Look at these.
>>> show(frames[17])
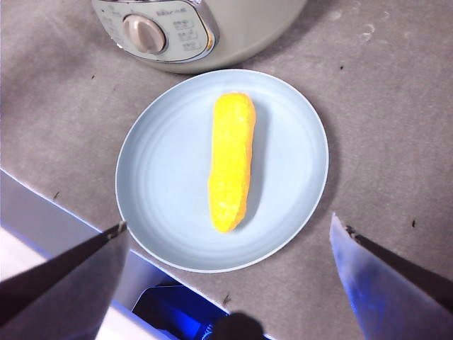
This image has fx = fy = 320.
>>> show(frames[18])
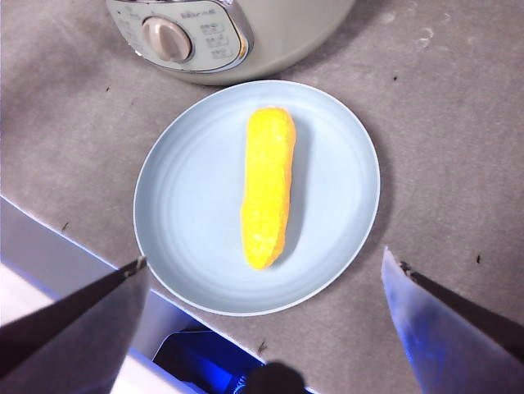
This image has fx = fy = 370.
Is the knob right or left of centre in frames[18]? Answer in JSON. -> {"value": "left"}
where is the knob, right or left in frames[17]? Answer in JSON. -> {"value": "left"}
